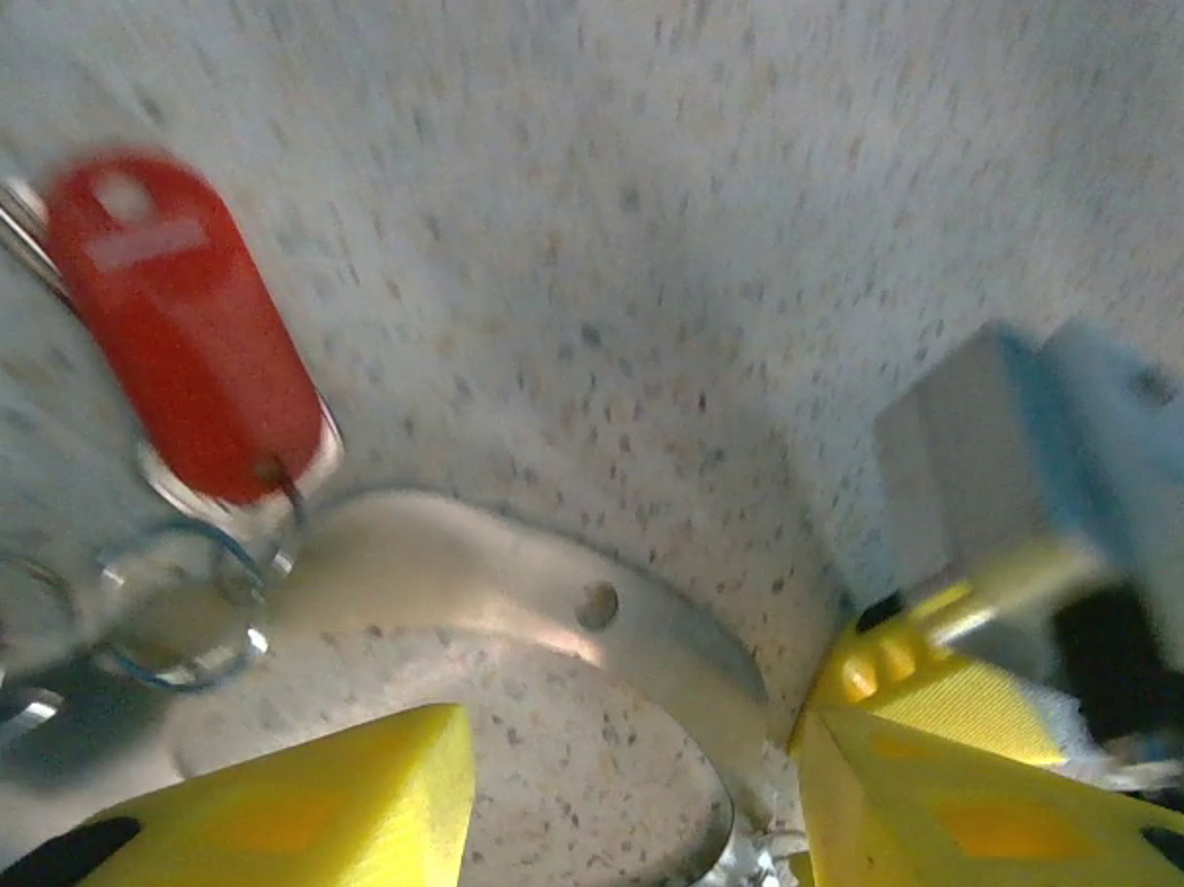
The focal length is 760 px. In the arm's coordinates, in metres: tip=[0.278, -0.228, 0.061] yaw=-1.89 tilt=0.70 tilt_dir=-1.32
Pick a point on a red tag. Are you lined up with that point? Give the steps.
Red tag: at (149, 251)
Where the gripper would land if it went straight down: (473, 631)
Error right in the image ≈ -0.044 m
Error up in the image ≈ 0.061 m
Image right, in the arm's axes = (cos(yaw), sin(yaw)) = (cos(-1.89), sin(-1.89)) = (-0.314, -0.949)
Image up, in the arm's axes = (-sin(yaw), cos(yaw)) = (0.949, -0.314)
Move = error right × image right + error up × image up = -0.044 × (-0.314, -0.949) + 0.061 × (0.949, -0.314) = (0.072, 0.023) m
Target = tip + move = (0.278, -0.228) + (0.072, 0.023) = (0.350, -0.205) m
Distance to move = √(0.072² + 0.023²) = 0.076 m
Lined up (within 0.02 m)? 0.076 ≥ 0.02, so no
